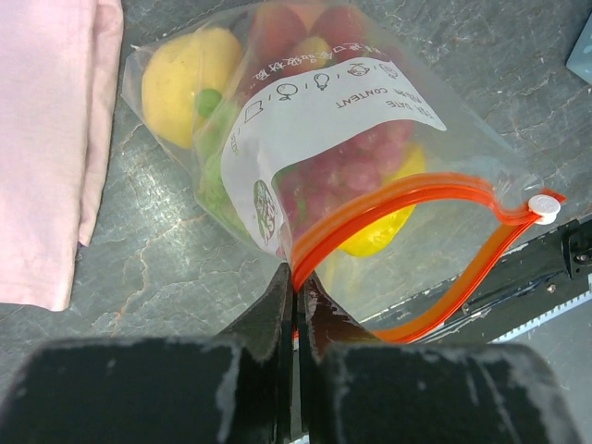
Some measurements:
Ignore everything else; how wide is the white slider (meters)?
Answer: 0.017 meters
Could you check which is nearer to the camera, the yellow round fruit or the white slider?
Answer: The white slider
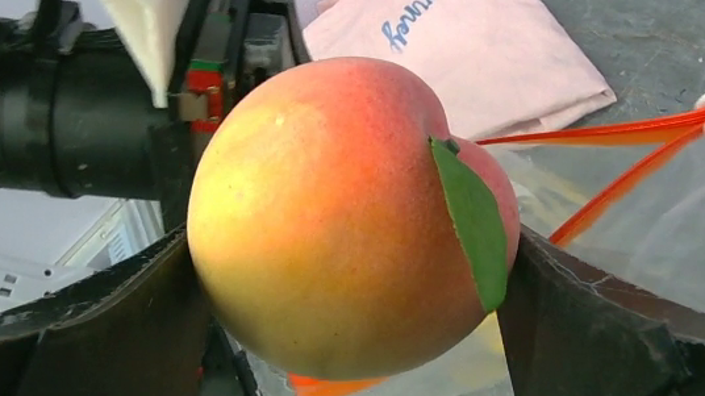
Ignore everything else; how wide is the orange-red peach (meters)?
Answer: 0.061 meters
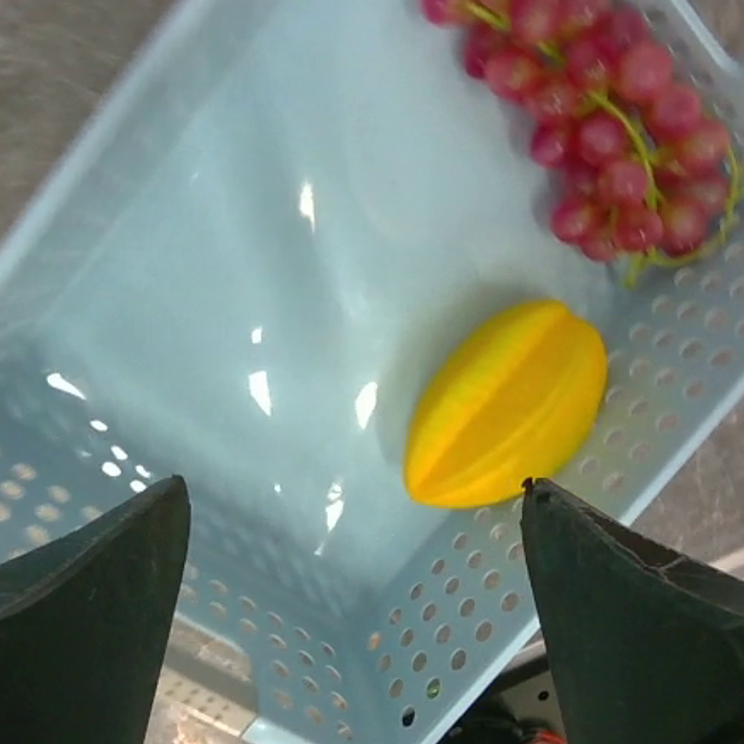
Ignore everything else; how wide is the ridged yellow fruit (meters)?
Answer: 0.063 meters
